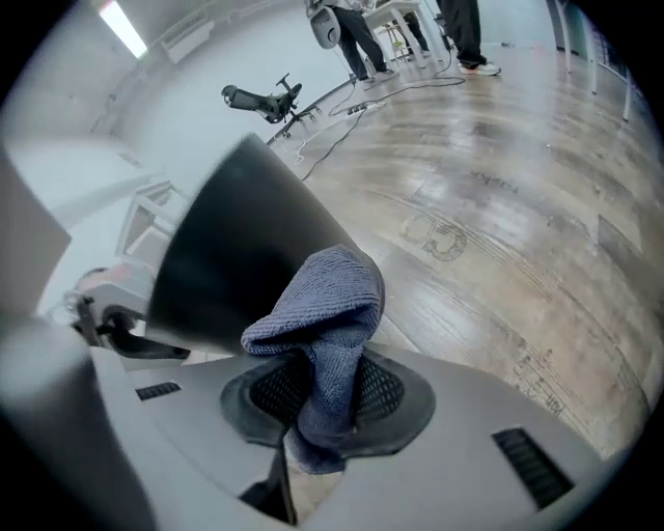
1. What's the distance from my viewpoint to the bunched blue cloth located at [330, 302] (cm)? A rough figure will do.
7 cm
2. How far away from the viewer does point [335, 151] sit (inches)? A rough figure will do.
24 in
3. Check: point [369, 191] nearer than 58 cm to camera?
yes
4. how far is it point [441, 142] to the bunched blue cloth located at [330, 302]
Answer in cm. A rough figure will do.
51 cm
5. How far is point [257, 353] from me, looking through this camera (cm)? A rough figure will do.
7 cm
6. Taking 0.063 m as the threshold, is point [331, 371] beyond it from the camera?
yes
